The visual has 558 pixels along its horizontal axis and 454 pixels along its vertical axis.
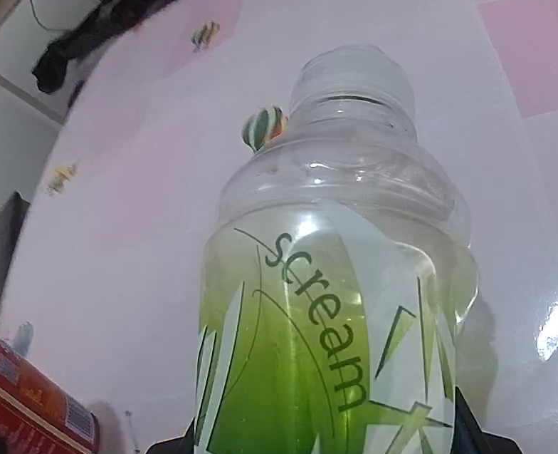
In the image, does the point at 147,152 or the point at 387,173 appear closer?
the point at 387,173

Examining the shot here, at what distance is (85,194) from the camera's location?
0.40m

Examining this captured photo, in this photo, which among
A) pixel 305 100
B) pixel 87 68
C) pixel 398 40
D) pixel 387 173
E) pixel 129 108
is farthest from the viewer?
pixel 87 68

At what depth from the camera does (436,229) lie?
9.3 centimetres

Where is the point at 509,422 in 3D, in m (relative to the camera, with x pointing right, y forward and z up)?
(0.075, 0.118, -0.062)

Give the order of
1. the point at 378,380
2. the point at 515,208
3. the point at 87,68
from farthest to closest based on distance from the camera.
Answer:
1. the point at 87,68
2. the point at 515,208
3. the point at 378,380

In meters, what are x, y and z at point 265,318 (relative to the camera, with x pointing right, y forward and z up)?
(-0.003, 0.082, -0.017)

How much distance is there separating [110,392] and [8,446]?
0.08 m

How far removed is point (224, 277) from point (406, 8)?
0.24 meters

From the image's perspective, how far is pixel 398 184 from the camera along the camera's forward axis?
0.314 feet

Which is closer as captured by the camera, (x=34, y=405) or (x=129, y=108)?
(x=34, y=405)

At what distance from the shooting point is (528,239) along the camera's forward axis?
0.14 meters

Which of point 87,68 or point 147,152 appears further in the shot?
point 87,68

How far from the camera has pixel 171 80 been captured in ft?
1.31

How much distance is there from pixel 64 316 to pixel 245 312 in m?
0.29

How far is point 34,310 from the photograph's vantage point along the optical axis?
0.36 m

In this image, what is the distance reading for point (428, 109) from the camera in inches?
7.90

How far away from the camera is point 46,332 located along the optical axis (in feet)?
1.08

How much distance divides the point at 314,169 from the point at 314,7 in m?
0.27

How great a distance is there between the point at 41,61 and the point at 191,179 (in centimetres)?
108.0

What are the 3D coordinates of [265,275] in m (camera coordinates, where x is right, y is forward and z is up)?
(-0.003, 0.085, -0.009)

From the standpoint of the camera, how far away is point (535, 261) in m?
0.14
